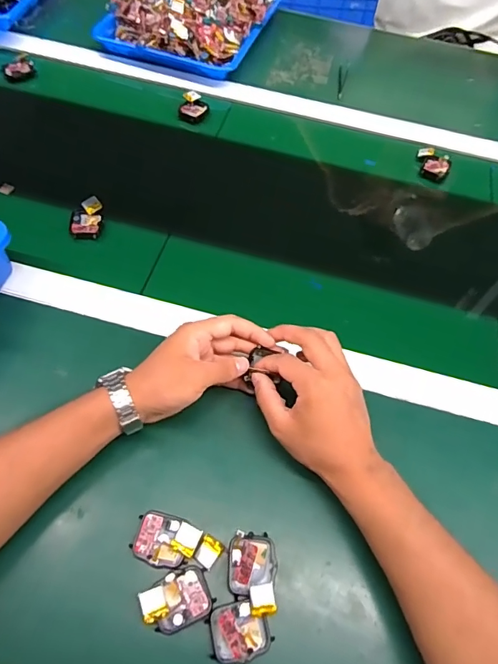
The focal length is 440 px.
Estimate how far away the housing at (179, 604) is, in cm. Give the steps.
Edges: (142, 617), (207, 585)
Actual span ≈ 5.7 cm
Apparent span = √((207 - 142)² + (617 - 585)²) = 72 px
Depth = focal length × actual span / apparent span = 440 × 5.7 / 72 = 34.8 cm
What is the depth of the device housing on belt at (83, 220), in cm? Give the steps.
Edges: (92, 196), (92, 239)
Actual span ≈ 5.3 cm
Apparent span = 239 - 196 = 43 px
Depth = focal length × actual span / apparent span = 440 × 5.3 / 43 = 54.2 cm
